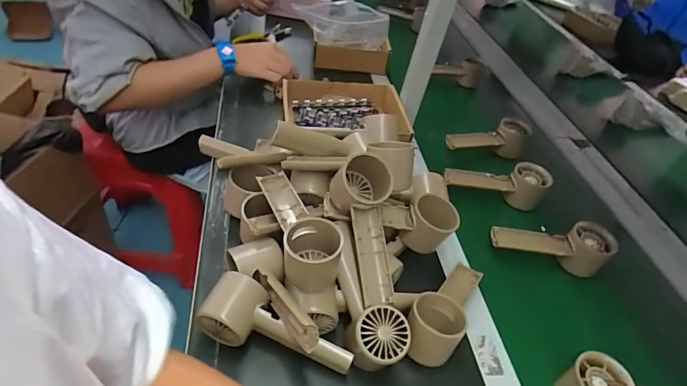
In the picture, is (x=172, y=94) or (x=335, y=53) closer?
(x=172, y=94)

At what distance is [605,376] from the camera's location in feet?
1.358

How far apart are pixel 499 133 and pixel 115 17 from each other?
67.7 centimetres

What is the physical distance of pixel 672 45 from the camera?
134.1 centimetres

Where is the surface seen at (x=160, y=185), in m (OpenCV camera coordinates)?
(-0.466, -0.020, 1.043)

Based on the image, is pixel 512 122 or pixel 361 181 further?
pixel 512 122

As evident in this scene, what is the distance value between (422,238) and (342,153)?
0.143 m

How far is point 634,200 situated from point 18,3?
2827mm

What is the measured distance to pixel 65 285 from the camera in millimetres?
235

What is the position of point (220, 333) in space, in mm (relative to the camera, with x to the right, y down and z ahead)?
(-123, 141, 409)

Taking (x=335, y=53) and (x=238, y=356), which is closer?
(x=238, y=356)

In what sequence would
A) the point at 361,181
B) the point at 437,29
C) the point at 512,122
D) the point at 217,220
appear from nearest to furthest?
the point at 361,181 < the point at 217,220 < the point at 437,29 < the point at 512,122

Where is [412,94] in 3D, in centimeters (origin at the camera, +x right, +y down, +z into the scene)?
(14.9, -21.5, 88.8)

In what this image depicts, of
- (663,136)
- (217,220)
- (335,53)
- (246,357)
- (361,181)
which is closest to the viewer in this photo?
(246,357)

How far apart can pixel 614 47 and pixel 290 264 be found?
4.789ft

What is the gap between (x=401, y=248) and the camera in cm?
50.7

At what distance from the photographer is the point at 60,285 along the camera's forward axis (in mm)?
231

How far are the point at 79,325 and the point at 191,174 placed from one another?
0.803 m

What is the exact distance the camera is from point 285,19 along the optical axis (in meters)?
1.030

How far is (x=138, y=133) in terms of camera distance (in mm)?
911

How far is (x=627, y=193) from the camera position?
0.763 meters

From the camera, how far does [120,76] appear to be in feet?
2.187

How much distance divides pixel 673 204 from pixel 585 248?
703mm
